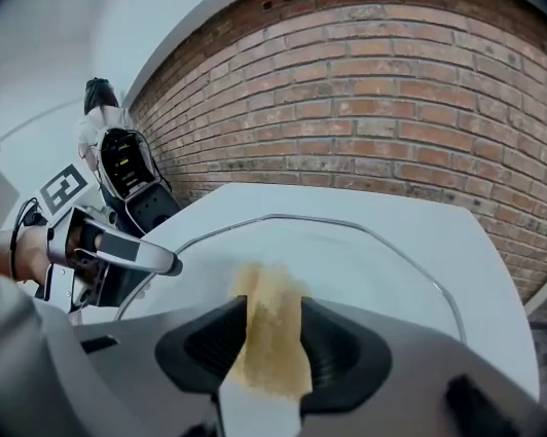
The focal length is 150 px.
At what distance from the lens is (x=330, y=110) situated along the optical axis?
41.0 centimetres

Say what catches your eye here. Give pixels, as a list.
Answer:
- sponge (267, 293)

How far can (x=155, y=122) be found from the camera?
2.873ft

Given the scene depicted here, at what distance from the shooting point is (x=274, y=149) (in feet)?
1.905

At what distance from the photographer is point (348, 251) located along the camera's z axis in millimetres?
238

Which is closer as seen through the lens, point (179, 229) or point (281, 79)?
point (179, 229)

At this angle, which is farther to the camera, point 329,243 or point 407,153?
point 407,153

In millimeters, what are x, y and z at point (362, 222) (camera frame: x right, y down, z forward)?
(182, 8, 293)

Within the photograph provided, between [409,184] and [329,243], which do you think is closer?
[329,243]

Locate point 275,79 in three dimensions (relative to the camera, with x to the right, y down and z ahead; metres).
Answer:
(0.006, -0.472, 0.429)

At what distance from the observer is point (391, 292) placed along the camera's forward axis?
6.50 inches

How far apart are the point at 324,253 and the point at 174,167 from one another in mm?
1223

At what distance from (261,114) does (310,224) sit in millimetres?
470

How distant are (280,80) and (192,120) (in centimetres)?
53.6

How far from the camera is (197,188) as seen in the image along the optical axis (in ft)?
3.284

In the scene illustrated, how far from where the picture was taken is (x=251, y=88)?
0.483 meters

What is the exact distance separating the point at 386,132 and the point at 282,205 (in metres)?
0.376

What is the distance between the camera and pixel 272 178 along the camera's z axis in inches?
25.80
